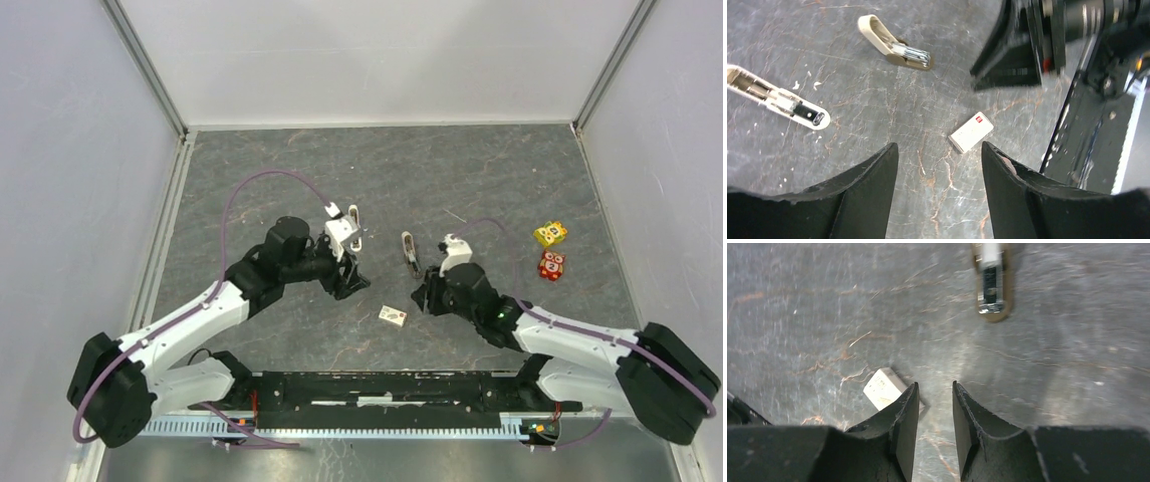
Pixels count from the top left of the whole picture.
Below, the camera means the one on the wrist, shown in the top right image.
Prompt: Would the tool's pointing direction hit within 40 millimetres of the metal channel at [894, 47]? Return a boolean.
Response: False

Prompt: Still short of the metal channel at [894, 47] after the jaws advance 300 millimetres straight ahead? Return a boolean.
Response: False

